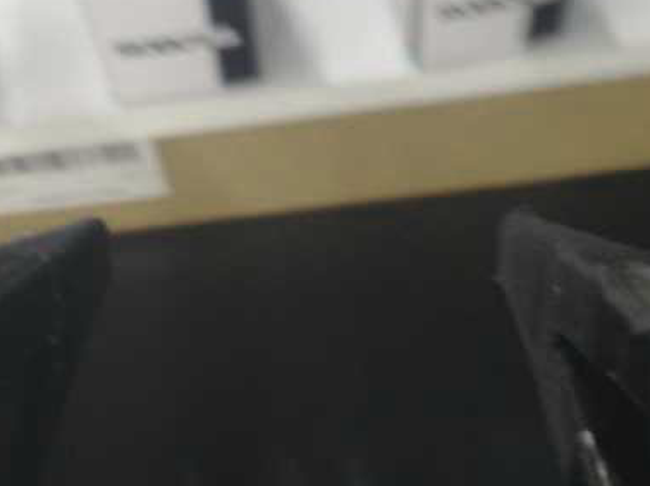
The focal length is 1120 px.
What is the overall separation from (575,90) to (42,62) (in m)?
0.185

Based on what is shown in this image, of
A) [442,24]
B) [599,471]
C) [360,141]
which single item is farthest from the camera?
[360,141]

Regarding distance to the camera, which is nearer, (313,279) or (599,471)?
(599,471)

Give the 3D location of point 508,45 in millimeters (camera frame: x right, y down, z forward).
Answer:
(56, -61, 345)

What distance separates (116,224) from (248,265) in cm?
5.6

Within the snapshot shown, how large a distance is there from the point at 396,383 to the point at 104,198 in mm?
131

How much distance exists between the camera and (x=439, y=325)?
1.387ft

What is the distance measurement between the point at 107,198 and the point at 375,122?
10.8 centimetres

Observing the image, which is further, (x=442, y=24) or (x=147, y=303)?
(x=147, y=303)

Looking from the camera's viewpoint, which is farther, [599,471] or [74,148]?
[74,148]

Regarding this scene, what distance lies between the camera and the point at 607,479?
0.133 meters

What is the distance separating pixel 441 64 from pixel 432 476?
145mm

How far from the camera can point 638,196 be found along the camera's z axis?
0.446 meters

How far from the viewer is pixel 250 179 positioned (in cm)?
42.6

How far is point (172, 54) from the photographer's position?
329mm

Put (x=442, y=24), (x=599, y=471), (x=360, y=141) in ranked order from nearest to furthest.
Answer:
(x=599, y=471) < (x=442, y=24) < (x=360, y=141)

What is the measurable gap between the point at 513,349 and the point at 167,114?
0.158 m

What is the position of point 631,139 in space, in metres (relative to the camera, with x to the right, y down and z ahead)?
(0.118, -0.040, 0.433)

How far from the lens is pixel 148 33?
0.319m

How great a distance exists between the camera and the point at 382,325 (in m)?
0.424

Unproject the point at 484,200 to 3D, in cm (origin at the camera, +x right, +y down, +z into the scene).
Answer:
(6.3, -1.7, 44.8)

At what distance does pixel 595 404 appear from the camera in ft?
0.454

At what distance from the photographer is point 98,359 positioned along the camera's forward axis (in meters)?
0.420
